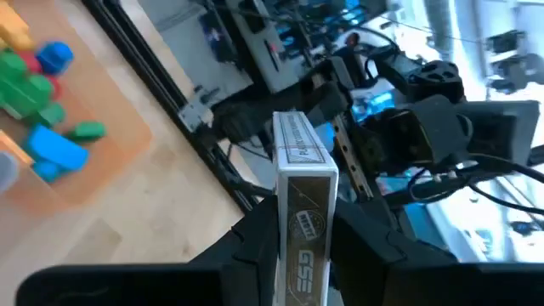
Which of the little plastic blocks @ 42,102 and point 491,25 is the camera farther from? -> Point 491,25
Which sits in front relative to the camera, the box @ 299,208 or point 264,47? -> The box @ 299,208
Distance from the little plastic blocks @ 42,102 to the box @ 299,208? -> 38.7 cm
